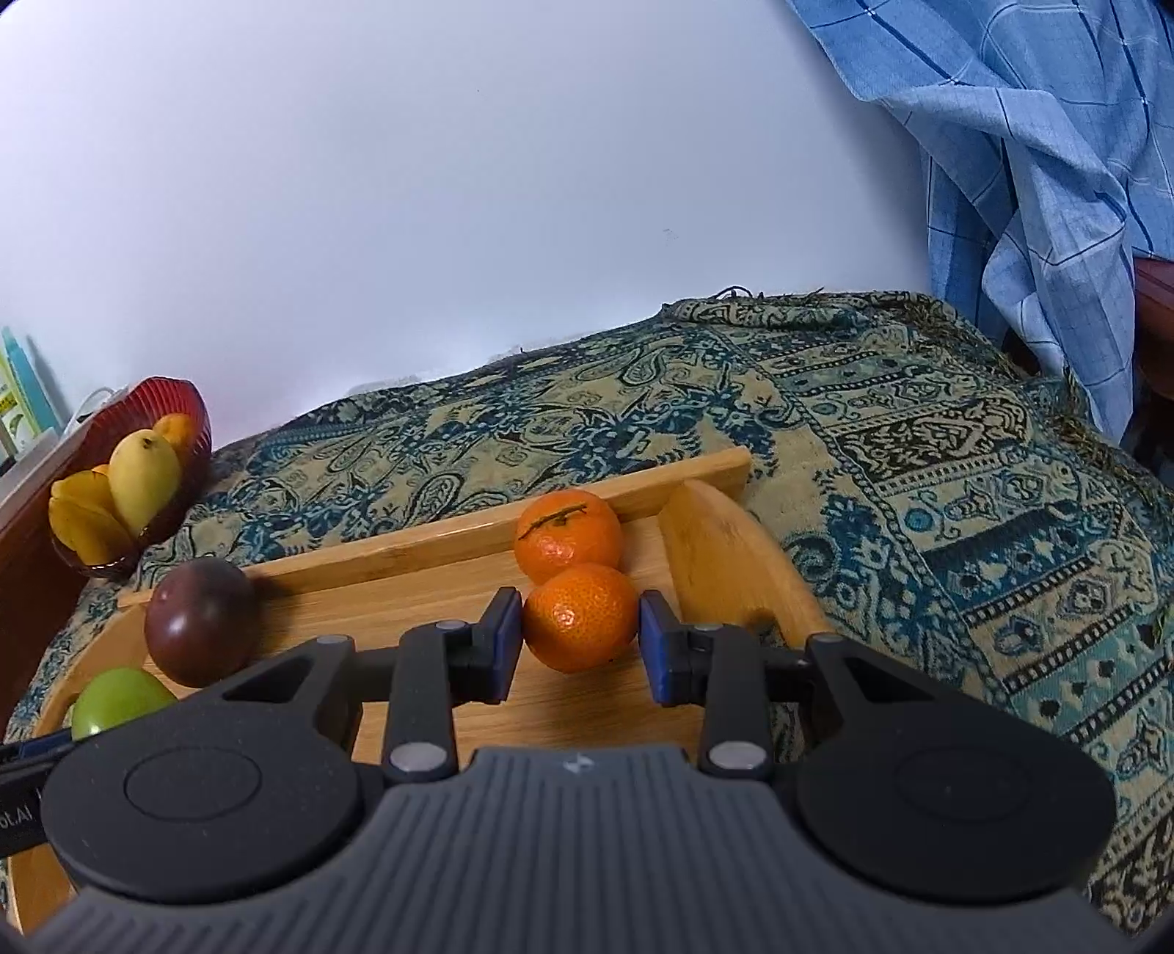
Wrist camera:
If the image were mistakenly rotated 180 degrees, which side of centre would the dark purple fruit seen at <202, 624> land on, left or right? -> Right.
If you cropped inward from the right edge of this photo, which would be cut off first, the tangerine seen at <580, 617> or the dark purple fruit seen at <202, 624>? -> The tangerine.
